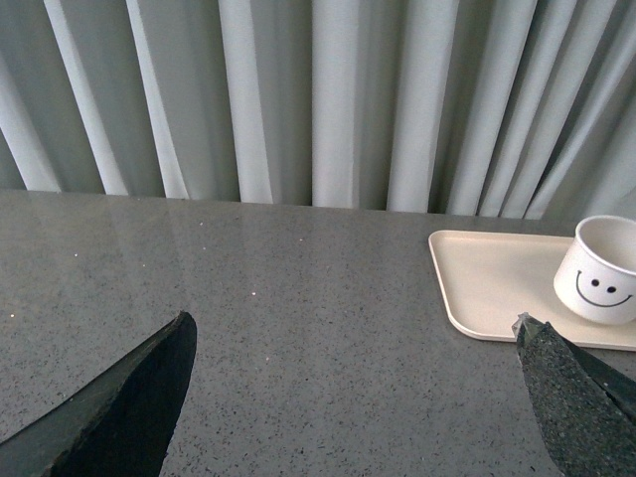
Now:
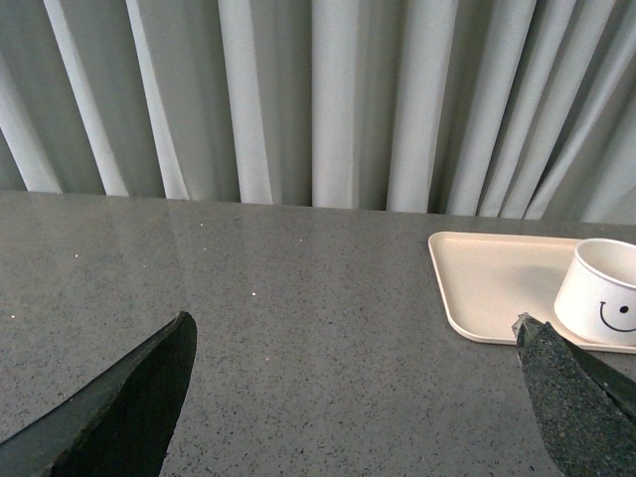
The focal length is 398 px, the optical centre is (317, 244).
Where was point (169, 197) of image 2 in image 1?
[169, 196]
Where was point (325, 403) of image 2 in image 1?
[325, 403]
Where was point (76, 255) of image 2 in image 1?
[75, 255]
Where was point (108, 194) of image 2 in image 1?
[108, 193]
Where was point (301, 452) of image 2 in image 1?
[301, 452]
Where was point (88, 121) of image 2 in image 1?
[88, 120]
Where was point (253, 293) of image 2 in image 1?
[253, 293]
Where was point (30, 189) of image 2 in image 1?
[29, 188]
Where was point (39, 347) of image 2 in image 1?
[38, 346]
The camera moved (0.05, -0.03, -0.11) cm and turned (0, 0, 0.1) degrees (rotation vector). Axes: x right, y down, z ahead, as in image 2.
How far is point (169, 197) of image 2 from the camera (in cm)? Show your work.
Match in image 1: (169, 196)
Lens distortion: small
Without the rotation = (169, 196) rotated by (0, 0, -0.1) degrees = (169, 196)
Disparity in y = 196 - 197 = -1 px, too small to triangulate
Depth ≈ 72.8 cm
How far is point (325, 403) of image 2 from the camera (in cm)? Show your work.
Match in image 1: (325, 403)
Lens distortion: small
Without the rotation = (325, 403) rotated by (0, 0, -0.1) degrees = (325, 403)
Disparity in x = 325 - 325 = 0 px, too small to triangulate
Depth ≈ 35.3 cm
